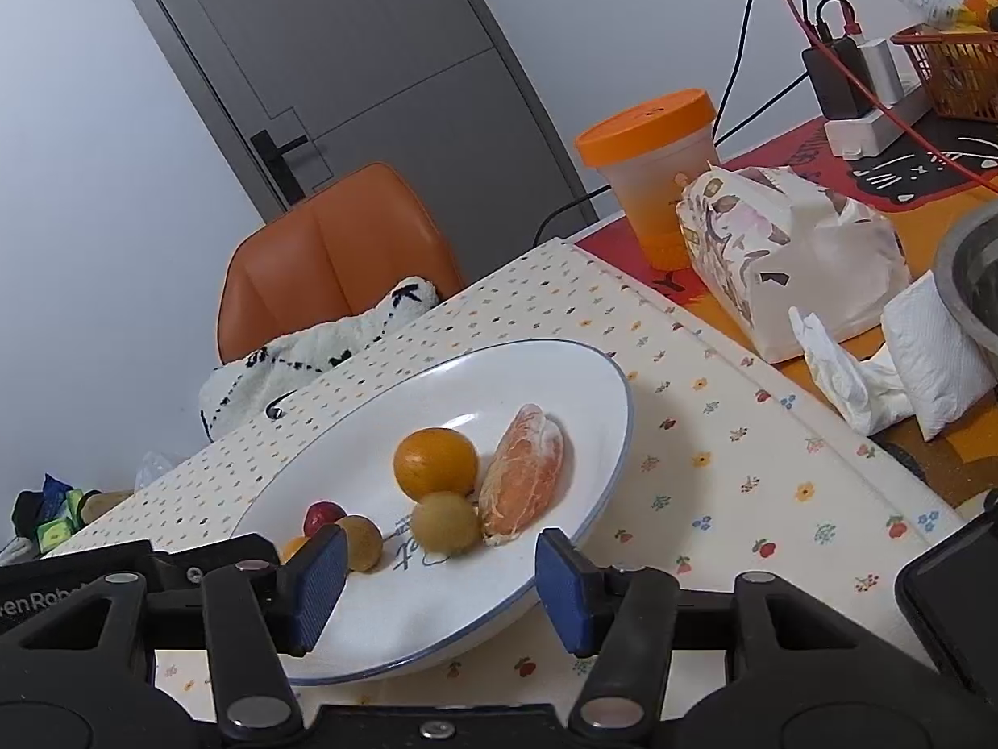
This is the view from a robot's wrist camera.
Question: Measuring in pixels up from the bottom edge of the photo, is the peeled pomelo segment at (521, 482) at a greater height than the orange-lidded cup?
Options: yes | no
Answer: no

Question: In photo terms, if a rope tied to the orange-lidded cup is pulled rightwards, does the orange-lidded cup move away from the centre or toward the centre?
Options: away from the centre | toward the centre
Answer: away from the centre

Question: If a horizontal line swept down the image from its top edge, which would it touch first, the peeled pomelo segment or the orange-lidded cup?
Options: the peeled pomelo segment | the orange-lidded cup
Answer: the orange-lidded cup

